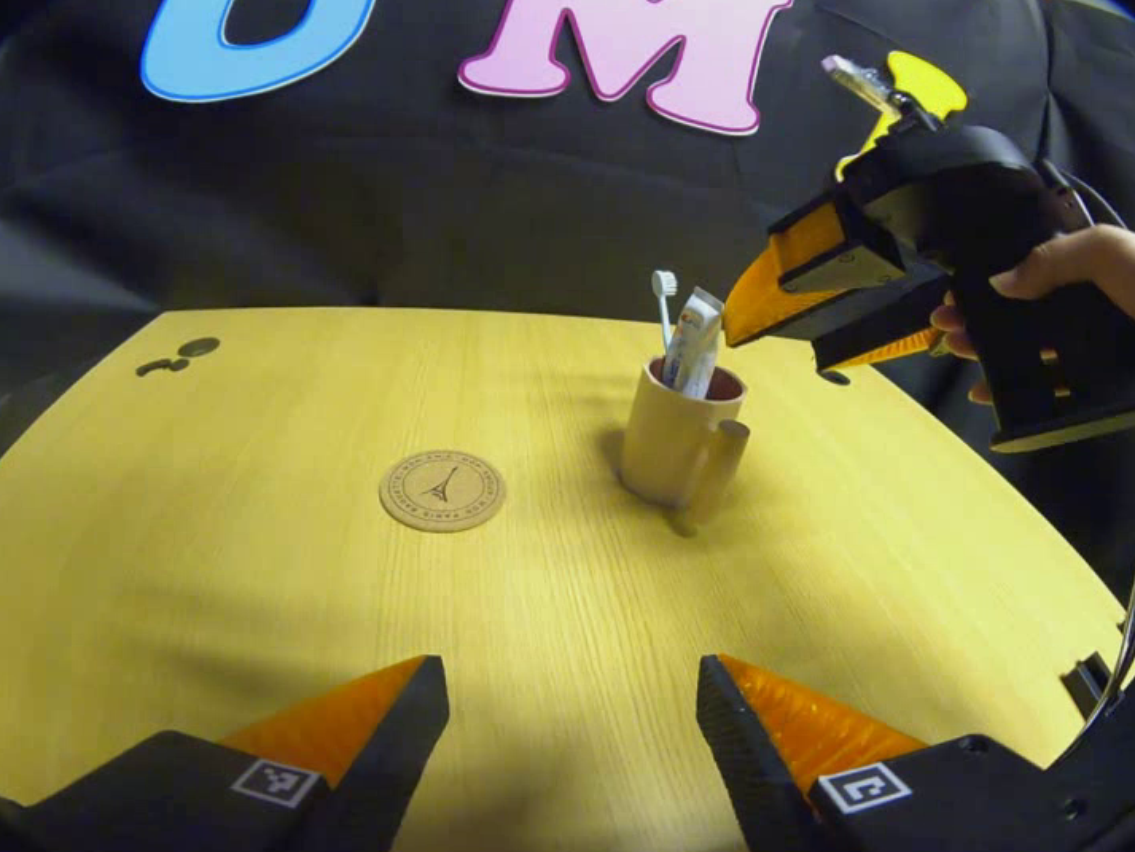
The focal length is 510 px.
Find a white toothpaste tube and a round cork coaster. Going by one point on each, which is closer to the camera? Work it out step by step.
White toothpaste tube: at (698, 332), depth ≈ 30.9 cm
Round cork coaster: at (443, 488), depth ≈ 35.4 cm
Depths: 30.9 < 35.4
Answer: white toothpaste tube
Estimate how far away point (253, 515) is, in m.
0.292
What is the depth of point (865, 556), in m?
0.357
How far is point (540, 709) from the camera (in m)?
0.222
